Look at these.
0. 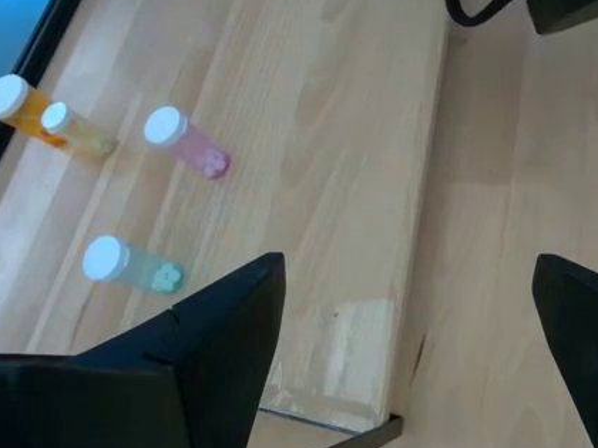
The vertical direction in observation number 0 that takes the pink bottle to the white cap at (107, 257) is down.
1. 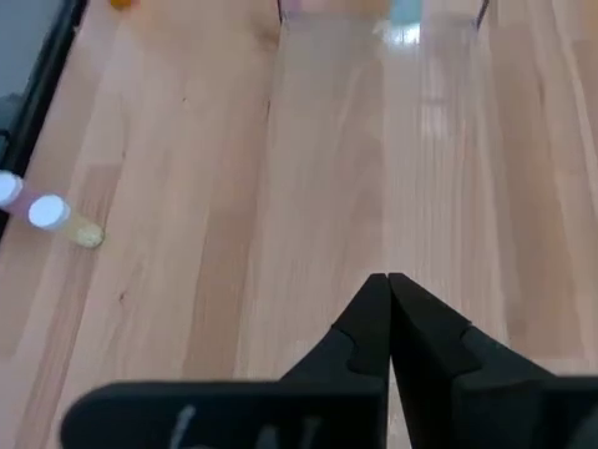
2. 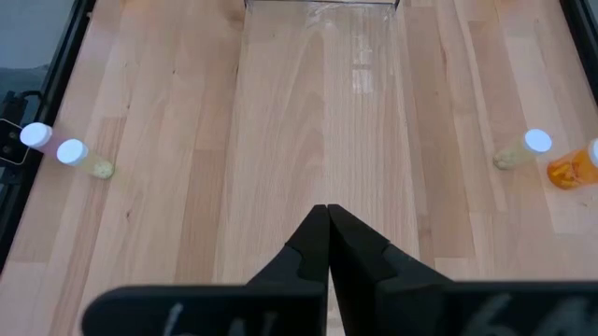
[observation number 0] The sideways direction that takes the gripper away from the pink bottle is right.
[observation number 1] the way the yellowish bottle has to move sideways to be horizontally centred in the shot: right.
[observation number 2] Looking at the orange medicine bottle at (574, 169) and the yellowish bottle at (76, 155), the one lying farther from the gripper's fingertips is the orange medicine bottle.
